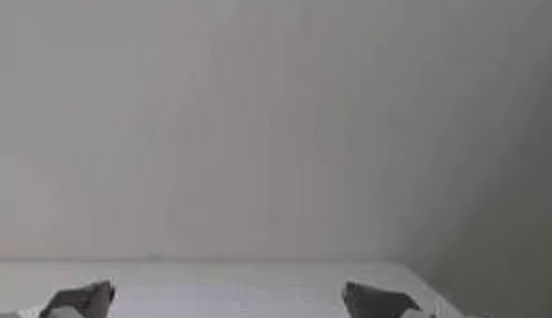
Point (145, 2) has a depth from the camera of 62.8 cm.
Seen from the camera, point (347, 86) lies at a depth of 68.5 cm.
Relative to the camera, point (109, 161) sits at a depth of 64.6 cm.
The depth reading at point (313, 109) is 68.2 cm.
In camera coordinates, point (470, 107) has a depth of 71.9 cm.
